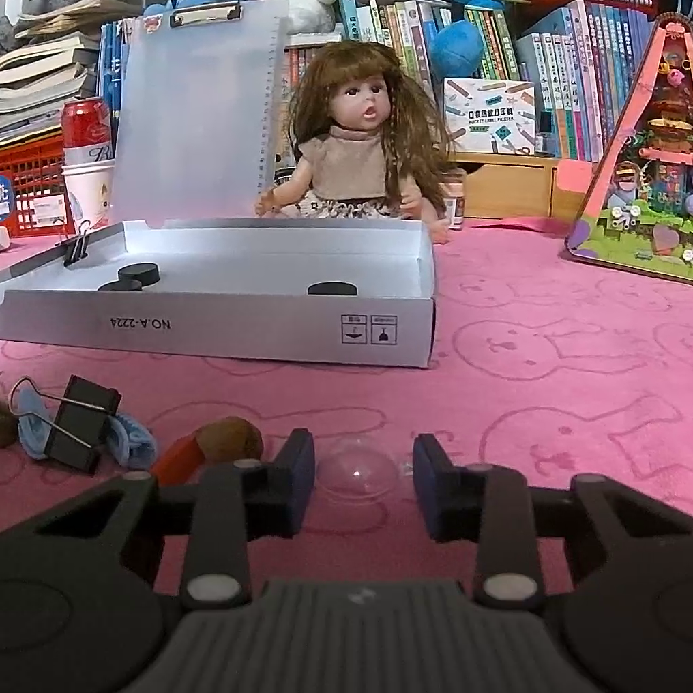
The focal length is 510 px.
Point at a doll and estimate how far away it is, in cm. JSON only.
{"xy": [367, 133], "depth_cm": 53.5}
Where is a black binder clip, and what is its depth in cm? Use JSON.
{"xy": [80, 425], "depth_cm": 16.5}
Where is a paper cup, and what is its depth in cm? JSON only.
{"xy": [87, 182], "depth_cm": 56.0}
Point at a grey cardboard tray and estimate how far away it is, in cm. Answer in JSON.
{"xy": [254, 302], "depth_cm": 24.3}
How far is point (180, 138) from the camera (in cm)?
57.7
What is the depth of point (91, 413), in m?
0.168
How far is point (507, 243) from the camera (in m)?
0.532
